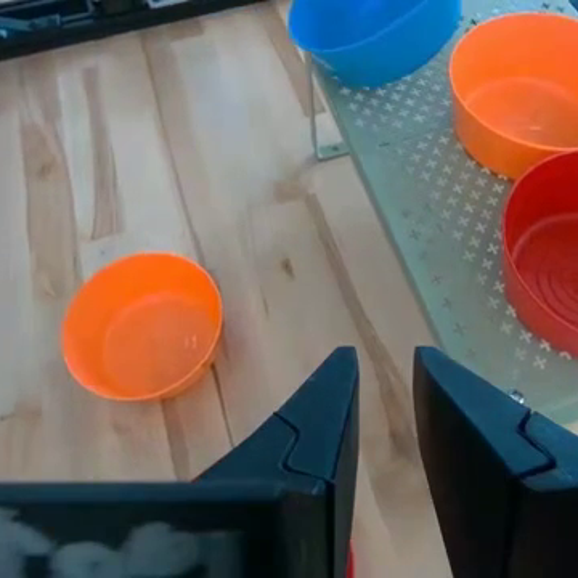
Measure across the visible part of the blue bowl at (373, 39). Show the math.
True size ≈ 9.9 cm
Edges: (296, 43), (445, 43)
Apparent size = 445 - 296 = 149 px
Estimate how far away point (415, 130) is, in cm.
36.0
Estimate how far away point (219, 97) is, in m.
0.564
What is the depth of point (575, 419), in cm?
40.0
